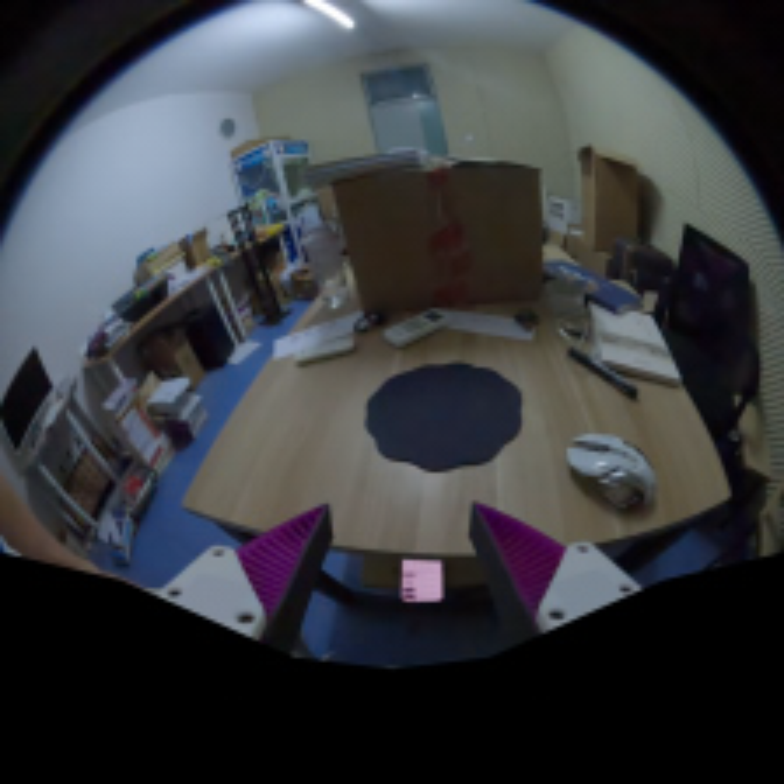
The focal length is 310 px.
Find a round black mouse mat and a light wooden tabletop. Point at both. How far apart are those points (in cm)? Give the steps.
Round black mouse mat: at (442, 414), depth ≈ 40.9 cm
Light wooden tabletop: at (299, 439), depth ≈ 42.1 cm
Offset in the image plane ≈ 20.4 cm
Depth offset = 42.1 − 40.9 = 1.2 cm
Total distance = √(offset in the image plane² + depth offset²) = √(20.4² + 1.2²) = 20.4 cm
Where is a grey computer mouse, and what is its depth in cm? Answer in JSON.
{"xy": [610, 463], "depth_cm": 25.6}
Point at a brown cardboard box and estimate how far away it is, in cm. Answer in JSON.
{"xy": [435, 239], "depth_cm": 55.1}
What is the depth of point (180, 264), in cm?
191.1
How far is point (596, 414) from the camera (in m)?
0.35
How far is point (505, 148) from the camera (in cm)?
252.4
